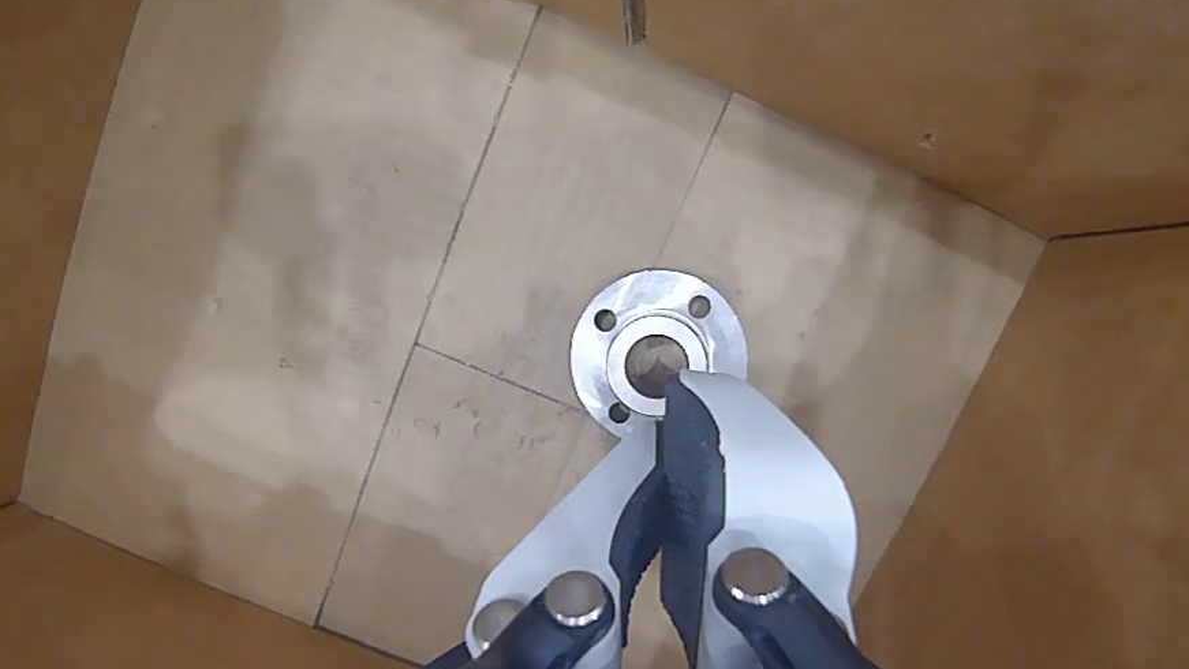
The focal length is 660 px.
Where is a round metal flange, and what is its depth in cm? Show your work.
Pixel: (609, 346)
Endpoints: (572, 382), (727, 305)
Apparent size = √((727 − 572)² + (382 − 305)²) = 173 px
Actual size ≈ 5.4 cm
Depth = focal length × actual size ÷ apparent size = 660 × 5.4 ÷ 173 = 20.6 cm
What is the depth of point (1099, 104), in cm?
11.6
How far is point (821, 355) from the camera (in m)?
0.213
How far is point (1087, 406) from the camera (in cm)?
15.6
